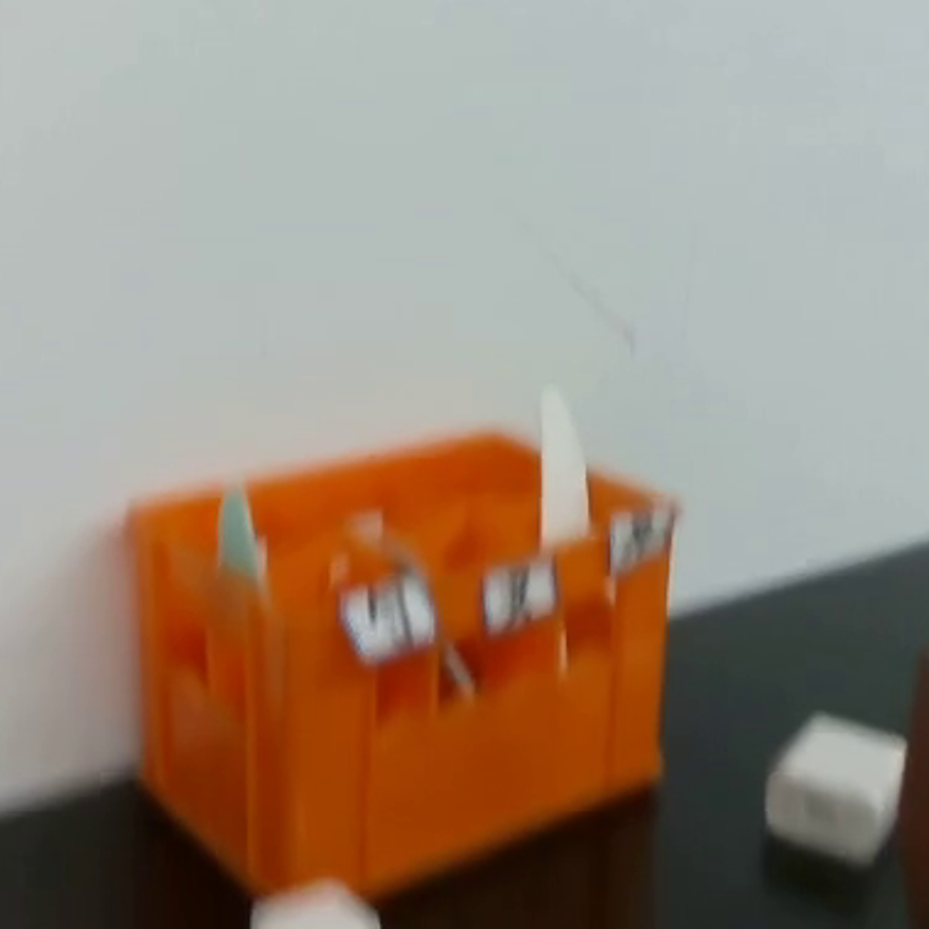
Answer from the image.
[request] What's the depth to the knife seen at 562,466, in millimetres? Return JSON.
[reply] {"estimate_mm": 624}
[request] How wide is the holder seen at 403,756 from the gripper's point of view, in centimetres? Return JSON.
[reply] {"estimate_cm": 21.8}
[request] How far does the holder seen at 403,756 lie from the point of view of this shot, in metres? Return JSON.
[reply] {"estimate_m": 0.557}
